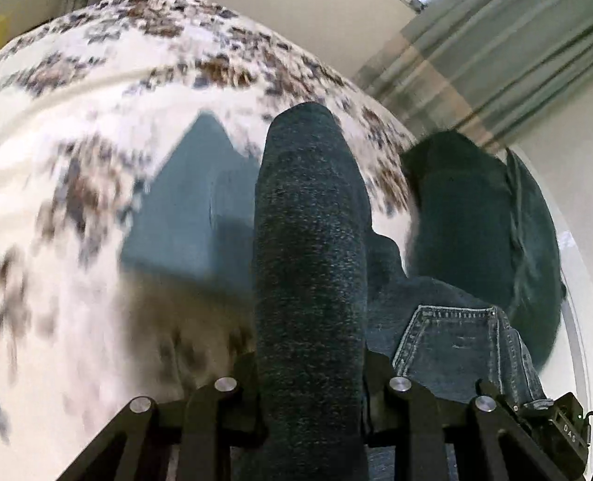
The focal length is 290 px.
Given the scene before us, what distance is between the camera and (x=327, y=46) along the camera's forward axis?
1.13 meters

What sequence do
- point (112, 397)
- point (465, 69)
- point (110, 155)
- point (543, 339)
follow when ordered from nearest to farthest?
point (112, 397), point (110, 155), point (543, 339), point (465, 69)

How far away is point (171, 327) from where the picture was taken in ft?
1.03

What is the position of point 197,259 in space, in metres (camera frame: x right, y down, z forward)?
(-0.094, 0.018, 0.257)

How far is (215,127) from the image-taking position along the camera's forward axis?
0.35m

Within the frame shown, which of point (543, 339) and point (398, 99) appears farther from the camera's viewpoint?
point (398, 99)

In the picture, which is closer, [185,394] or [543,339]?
[185,394]

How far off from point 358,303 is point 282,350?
2.7 cm

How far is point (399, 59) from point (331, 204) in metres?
1.36

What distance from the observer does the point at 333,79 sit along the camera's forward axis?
3.057 ft

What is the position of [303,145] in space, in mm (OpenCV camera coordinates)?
(3, -36, 102)

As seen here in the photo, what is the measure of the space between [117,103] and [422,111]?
54.00 inches

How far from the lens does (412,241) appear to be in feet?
2.35

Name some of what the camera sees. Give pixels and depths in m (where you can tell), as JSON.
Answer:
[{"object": "patterned carpet", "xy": [52, 172]}, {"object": "jeans", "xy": [308, 265], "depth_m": 0.082}]

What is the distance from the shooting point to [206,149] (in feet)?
1.06

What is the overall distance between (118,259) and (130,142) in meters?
0.20

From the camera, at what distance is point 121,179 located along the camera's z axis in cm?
35.0

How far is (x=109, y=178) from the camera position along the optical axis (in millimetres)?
339
